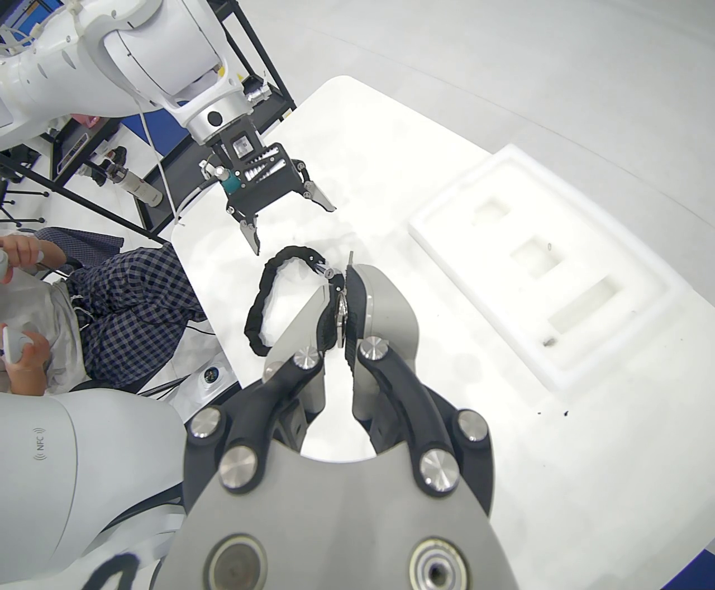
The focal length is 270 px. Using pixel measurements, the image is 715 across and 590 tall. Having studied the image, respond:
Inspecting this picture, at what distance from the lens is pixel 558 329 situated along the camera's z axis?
319 millimetres

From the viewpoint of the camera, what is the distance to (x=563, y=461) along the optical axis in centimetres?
30.3

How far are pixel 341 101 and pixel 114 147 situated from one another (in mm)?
2987

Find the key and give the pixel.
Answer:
[341,310]

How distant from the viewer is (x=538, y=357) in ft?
1.028

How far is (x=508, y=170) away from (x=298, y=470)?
0.481 meters

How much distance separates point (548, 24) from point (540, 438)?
198.4 cm

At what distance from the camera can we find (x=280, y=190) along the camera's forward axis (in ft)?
0.815

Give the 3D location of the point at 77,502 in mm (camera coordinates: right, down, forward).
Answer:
(-309, 250, 272)

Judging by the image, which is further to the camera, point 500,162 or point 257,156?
point 500,162

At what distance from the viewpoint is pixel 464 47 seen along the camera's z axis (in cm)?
136.1

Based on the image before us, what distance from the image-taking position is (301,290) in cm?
49.7

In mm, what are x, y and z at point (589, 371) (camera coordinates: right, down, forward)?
(287, 102, 293)

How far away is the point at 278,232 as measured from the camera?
0.556 metres

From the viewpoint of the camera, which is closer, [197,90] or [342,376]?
[197,90]

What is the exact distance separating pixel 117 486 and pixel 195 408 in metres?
0.515

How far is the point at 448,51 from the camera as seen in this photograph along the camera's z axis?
4.565 feet

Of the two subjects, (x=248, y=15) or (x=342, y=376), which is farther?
(x=248, y=15)

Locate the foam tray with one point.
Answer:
(643,260)
